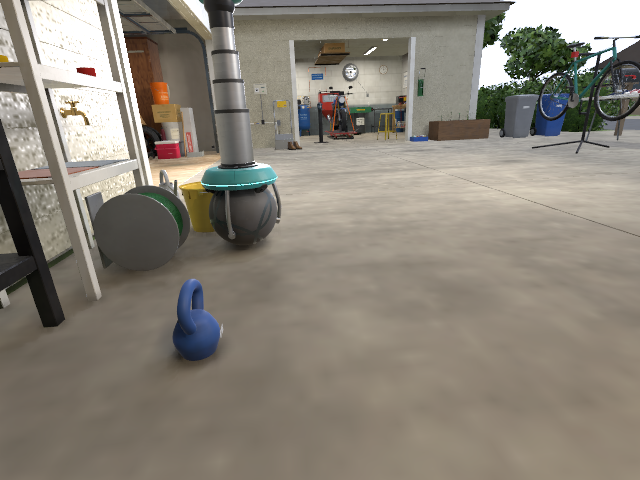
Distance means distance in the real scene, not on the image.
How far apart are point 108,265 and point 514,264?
68.86 inches

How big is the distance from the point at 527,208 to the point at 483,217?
15.24 inches

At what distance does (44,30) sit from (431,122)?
7756 mm

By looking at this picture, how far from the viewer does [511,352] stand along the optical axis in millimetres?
923

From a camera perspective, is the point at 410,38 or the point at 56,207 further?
the point at 410,38

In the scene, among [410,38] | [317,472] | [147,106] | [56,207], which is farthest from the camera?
[410,38]

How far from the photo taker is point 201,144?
25.799 feet

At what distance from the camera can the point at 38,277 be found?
3.545 feet

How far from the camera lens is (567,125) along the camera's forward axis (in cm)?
914.7

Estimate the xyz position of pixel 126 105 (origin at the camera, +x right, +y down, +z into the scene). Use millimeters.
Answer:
(-918, -638, 1662)

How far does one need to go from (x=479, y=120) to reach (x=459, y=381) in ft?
27.329

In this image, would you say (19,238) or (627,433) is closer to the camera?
(627,433)

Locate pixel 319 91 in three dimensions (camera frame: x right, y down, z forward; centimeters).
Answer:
(-1.8, -537.2, 1267.6)

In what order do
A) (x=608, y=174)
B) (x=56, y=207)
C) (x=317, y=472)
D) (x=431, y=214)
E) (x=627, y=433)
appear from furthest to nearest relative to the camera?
(x=608, y=174), (x=431, y=214), (x=56, y=207), (x=627, y=433), (x=317, y=472)

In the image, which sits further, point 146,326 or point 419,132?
point 419,132

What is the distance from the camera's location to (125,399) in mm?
823

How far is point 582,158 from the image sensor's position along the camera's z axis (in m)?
4.294

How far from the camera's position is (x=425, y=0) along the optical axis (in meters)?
8.064

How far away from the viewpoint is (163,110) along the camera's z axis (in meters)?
6.589

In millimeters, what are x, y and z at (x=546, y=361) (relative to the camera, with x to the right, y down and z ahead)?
(572, 307, 885)

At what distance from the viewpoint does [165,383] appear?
0.868m

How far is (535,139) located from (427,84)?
2.625 meters

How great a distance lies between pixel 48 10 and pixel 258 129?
6354mm
